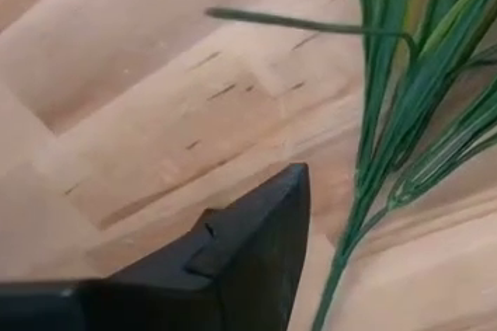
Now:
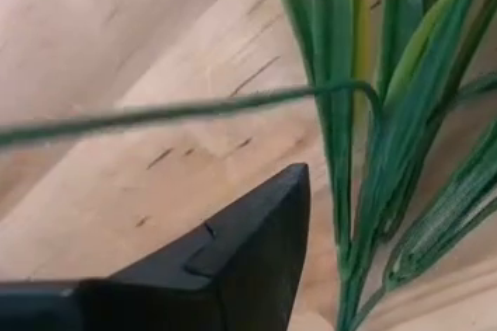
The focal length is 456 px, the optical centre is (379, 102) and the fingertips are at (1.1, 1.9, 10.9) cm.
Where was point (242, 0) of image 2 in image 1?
out of view
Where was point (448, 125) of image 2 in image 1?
[459, 86]
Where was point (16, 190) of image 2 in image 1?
[84, 109]
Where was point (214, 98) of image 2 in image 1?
[279, 49]
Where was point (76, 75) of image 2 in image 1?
[168, 16]
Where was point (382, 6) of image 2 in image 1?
out of view
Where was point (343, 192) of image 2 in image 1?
[371, 131]
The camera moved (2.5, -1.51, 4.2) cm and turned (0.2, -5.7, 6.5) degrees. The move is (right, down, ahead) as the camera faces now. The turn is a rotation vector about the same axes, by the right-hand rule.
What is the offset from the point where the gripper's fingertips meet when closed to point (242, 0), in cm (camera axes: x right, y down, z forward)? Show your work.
In image 1: out of view, so can't triangulate
Estimated depth ≈ 11.5 cm
Right of the camera = (x − centre x) × depth / focal length = (242 − 379) × 11.5 / 456 = -3.5 cm
Down from the camera = (y − centre y) × depth / focal length = (0 − 102) × 11.5 / 456 = -2.6 cm
Offset = (right, down, depth) − fingertips = (-3.5, -2.6, 11.5) − (1.1, 1.9, 10.9) = (-4.6, -4.5, 0.6) cm
Between the fingers? no
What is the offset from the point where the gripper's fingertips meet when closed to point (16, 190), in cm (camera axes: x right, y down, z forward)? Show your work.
In image 1: (84, 109)
Lens distortion: small
Corrected for the turn = (84, 109) rotated by (-0.2, 5.7, -6.5) degrees = (147, 139)
Parallax in x = 147 − 16 = 131 px
Pixels from centre = 147 − 379 = -232 px
Depth = (focal length × move right − pixels from centre × move ahead) / parallax = (456 × 2.5 − (-232) × 4.2) / 131 = (1140 − (-974.4)) / 131 = 2114.4 / 131 = 16.1 cm
Right of the camera ≈ -13.0 cm
Down from the camera ≈ 3.1 cm
Offset = (right, down, depth) − fingertips = (-13.0, 3.1, 16.1) − (1.1, 1.9, 10.9) = (-14.1, 1.2, 5.2) cm
Between the fingers? no
